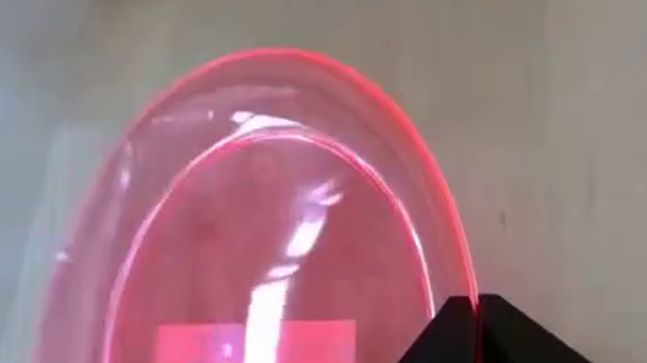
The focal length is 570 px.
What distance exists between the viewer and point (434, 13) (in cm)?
18.4

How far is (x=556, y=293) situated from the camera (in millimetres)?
138

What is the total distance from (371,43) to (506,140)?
0.193 ft

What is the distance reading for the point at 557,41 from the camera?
0.163 meters

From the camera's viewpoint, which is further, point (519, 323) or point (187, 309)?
point (187, 309)

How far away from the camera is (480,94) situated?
167mm

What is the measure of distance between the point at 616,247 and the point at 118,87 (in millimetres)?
186

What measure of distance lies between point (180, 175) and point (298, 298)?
59 mm

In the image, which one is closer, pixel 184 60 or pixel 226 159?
pixel 226 159

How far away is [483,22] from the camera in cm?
17.6

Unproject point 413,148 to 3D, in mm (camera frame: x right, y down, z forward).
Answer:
(26, -9, 161)

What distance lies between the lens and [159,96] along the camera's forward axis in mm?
215

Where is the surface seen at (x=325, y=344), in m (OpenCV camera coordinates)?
(0.001, 0.043, 0.151)

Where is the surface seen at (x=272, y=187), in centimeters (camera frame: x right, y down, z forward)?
(-1.4, 0.2, 17.0)

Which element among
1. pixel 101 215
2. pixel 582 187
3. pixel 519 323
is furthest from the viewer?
pixel 101 215

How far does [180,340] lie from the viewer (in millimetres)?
170

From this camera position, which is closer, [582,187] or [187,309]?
[582,187]

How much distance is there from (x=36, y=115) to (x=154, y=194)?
0.084m

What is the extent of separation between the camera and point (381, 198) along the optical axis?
154 millimetres

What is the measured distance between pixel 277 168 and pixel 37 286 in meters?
0.102

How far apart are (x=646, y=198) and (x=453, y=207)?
51mm

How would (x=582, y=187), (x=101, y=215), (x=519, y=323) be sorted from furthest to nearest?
1. (x=101, y=215)
2. (x=582, y=187)
3. (x=519, y=323)

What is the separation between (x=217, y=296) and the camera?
16.9cm
